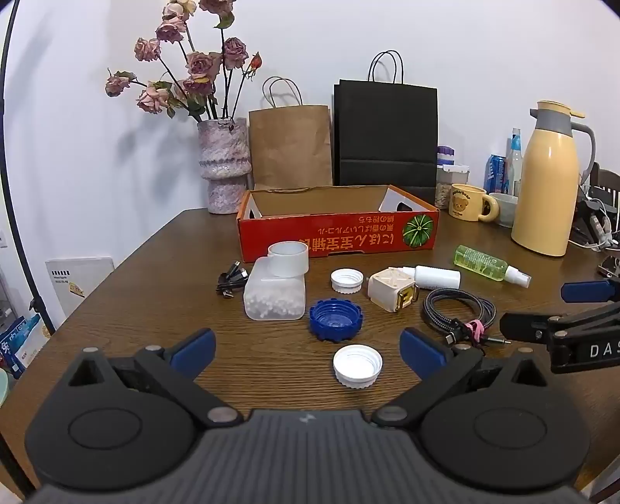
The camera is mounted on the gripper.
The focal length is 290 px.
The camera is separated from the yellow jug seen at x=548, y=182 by 398 mm.
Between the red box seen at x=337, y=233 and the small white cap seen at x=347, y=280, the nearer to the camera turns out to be the small white cap.
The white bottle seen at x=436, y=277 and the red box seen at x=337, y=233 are 166 mm apart.
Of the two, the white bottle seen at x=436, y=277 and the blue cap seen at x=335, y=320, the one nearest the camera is the blue cap.
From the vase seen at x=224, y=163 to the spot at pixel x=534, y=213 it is 694 mm.
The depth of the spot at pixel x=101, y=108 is 653 mm.
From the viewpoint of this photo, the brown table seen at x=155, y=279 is 401 mm away.
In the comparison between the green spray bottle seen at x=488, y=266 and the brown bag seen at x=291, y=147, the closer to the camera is the green spray bottle.
